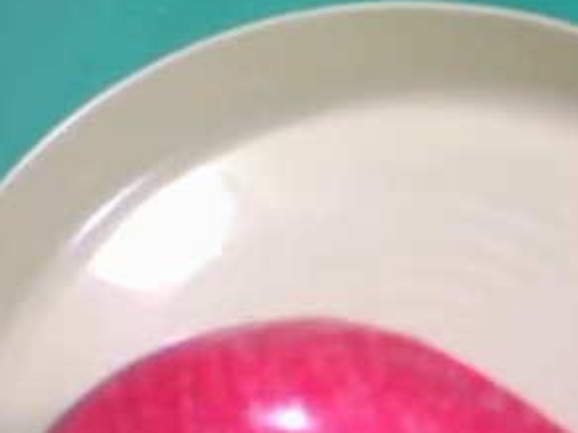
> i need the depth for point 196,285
The depth is 20.5 cm.
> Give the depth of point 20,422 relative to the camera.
Point 20,422 sits about 19.0 cm away.
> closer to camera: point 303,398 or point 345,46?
Pretty sure it's point 303,398.
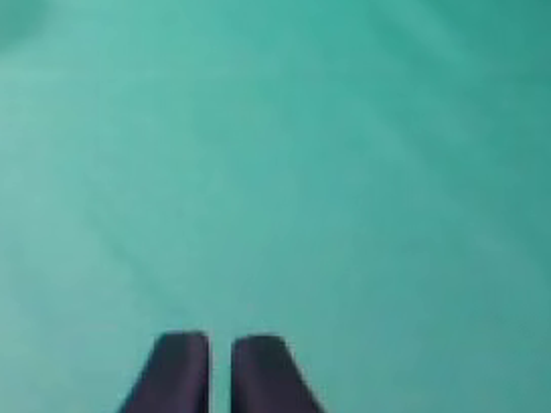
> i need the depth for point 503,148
The depth is 37.4 cm.
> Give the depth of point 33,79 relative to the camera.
Point 33,79 sits about 38.5 cm away.
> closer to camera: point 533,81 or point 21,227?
Pretty sure it's point 21,227.
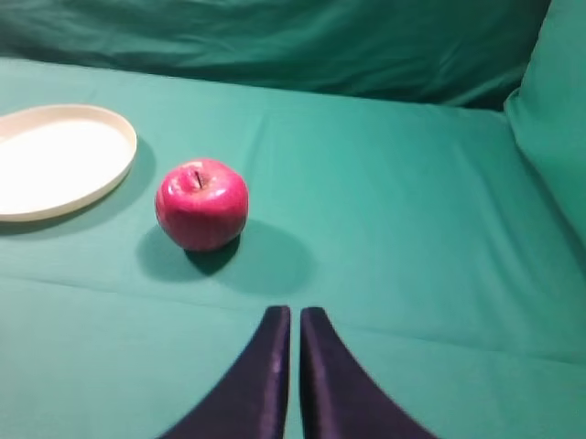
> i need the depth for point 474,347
The depth is 35.1 cm.
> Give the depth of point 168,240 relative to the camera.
Point 168,240 sits about 41.9 cm away.
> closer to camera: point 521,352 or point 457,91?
Pretty sure it's point 521,352.
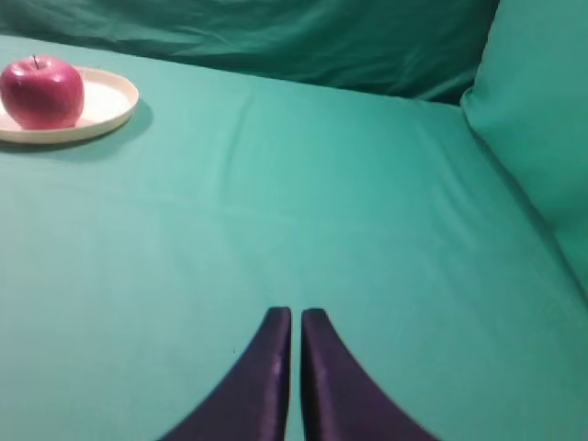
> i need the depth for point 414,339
The depth is 32.4 cm.
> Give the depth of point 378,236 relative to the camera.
Point 378,236 sits about 41.4 cm away.
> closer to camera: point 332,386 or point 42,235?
Pretty sure it's point 332,386.
